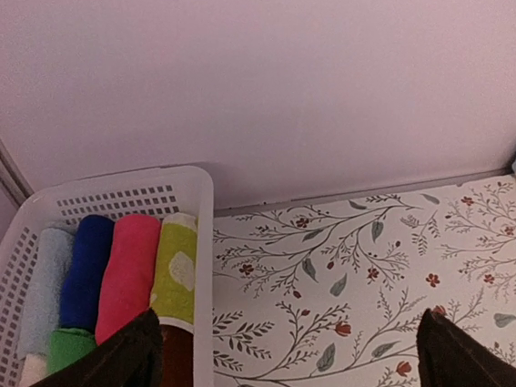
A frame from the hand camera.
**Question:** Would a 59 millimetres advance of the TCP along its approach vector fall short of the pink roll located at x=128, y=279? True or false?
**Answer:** true

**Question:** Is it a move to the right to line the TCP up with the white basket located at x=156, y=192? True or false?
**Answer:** false

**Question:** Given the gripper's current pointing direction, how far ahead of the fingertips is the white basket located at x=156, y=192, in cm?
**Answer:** 21.9 centimetres

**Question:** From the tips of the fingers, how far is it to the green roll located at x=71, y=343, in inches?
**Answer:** 9.6 inches

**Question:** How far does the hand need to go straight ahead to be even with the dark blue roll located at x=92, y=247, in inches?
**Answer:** 6.4 inches

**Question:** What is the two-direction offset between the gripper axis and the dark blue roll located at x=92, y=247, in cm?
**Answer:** left: 21.6 centimetres, then down: 10.8 centimetres

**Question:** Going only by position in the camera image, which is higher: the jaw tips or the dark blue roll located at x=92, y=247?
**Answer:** the dark blue roll located at x=92, y=247

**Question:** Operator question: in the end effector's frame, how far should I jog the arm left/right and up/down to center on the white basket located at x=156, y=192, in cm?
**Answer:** left: 14.6 centimetres, then down: 6.8 centimetres

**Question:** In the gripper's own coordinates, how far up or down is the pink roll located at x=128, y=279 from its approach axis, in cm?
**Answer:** down: 11.4 centimetres

